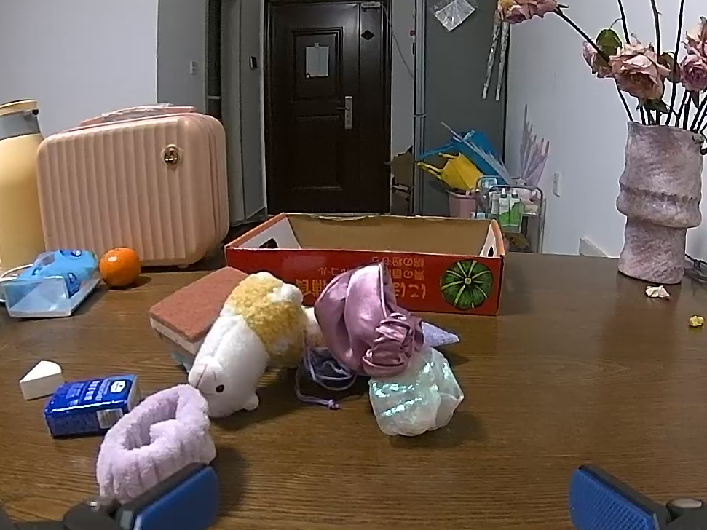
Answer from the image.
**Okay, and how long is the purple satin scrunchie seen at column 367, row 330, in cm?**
8.5 cm

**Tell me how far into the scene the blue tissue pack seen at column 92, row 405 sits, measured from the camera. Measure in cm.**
37.1 cm

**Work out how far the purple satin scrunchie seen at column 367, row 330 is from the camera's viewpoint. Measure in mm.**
383 mm

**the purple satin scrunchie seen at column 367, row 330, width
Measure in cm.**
5.9 cm

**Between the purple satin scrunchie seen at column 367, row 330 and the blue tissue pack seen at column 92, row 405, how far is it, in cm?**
22.2 cm

